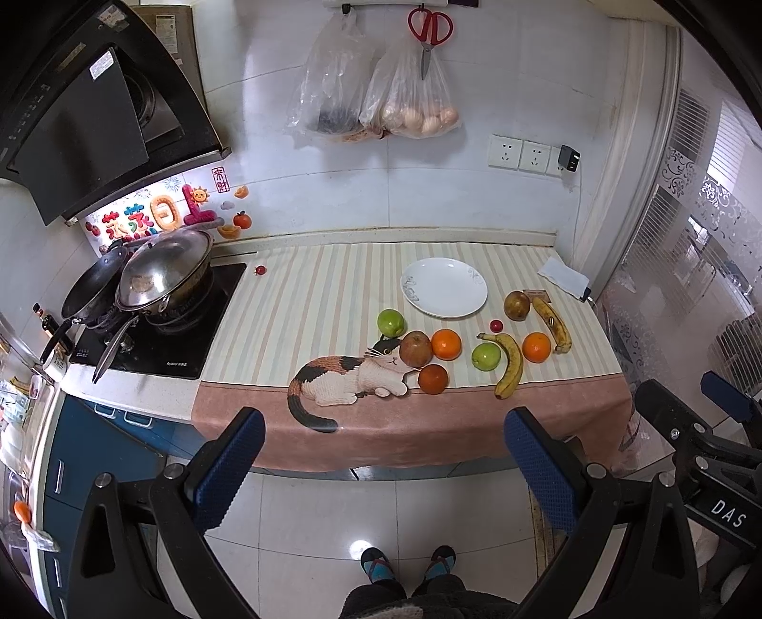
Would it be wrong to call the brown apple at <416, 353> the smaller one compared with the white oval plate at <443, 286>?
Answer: no
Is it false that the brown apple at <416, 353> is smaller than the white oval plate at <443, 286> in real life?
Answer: no
